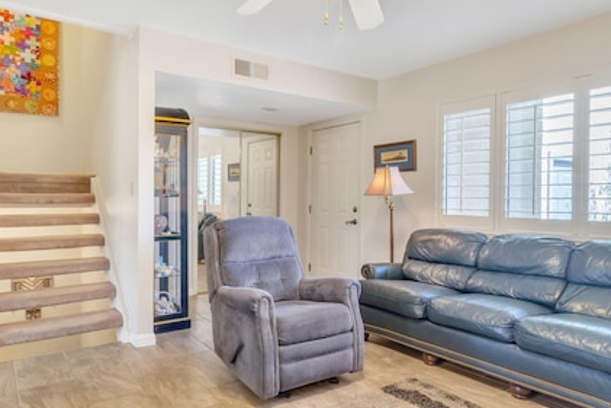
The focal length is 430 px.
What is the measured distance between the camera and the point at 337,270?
529cm

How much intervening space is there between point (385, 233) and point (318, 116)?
1636 mm

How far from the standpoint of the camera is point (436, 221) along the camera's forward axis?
4.20 m

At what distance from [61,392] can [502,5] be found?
12.2 feet

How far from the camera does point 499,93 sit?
3728mm

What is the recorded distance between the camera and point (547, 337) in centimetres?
234

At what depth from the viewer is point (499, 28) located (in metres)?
3.34

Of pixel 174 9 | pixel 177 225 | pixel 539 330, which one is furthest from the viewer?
pixel 177 225

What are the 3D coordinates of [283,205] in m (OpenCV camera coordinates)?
(-0.30, 0.02, 5.71)

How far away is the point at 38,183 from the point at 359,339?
143 inches

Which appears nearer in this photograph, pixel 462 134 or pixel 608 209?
pixel 608 209

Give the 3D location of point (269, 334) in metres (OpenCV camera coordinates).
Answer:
(-0.20, 0.71, 2.34)

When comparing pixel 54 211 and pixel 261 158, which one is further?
pixel 261 158

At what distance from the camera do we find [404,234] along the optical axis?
4499 millimetres

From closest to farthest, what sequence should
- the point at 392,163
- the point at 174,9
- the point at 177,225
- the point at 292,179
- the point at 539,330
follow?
the point at 539,330
the point at 174,9
the point at 177,225
the point at 392,163
the point at 292,179

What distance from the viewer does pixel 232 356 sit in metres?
2.57

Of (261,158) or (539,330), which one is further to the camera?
(261,158)

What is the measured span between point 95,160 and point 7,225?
3.59ft

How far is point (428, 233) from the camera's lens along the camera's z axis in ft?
12.4

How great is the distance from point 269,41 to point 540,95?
7.27 feet

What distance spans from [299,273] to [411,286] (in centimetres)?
86

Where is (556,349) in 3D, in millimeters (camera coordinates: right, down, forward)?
(1321, 766, 2307)

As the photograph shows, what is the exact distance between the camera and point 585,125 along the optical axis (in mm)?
3227
